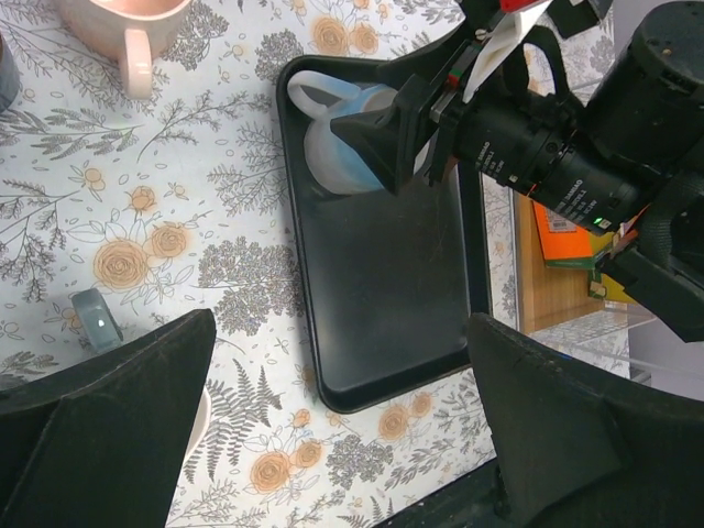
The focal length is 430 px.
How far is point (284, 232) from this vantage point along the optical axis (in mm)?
408

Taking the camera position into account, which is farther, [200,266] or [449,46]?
[200,266]

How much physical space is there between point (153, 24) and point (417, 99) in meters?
0.176

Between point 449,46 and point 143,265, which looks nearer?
point 449,46

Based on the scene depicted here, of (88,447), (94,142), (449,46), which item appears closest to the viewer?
(88,447)

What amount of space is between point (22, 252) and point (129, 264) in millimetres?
71

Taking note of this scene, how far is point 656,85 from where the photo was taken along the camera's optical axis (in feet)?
0.617

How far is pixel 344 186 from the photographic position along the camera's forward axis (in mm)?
400

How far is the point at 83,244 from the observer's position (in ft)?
1.076

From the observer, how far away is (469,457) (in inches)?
21.63

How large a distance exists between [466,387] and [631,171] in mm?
372

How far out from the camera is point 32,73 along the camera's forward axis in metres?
0.307

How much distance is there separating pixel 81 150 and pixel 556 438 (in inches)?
14.21

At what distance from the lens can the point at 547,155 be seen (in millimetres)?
247

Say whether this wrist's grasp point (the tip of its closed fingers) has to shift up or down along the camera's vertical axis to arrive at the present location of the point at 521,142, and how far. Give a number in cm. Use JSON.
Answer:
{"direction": "up", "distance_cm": 9.1}

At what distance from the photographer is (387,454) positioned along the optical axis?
0.484m

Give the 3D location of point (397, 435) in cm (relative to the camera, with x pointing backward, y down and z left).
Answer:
(-48.9, 19.0, -6.2)

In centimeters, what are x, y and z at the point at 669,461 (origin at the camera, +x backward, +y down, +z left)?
(-5.7, 2.6, -4.3)

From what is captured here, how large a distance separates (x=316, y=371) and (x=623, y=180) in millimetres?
287

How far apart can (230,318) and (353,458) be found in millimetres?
208

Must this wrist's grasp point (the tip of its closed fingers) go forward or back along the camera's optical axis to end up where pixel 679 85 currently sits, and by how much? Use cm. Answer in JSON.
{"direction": "forward", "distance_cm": 3.3}

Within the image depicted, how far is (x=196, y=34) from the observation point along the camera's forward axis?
0.360m

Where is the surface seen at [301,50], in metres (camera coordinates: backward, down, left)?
(-0.406, -0.206, 0.039)

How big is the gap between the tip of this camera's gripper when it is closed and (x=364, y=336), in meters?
0.314

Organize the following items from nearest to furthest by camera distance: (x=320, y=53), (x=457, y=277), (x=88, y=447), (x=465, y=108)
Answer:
1. (x=88, y=447)
2. (x=465, y=108)
3. (x=320, y=53)
4. (x=457, y=277)

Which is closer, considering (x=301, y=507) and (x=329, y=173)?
(x=329, y=173)

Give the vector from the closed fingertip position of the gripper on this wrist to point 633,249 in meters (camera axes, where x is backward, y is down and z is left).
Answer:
(-0.082, -0.028, -0.158)
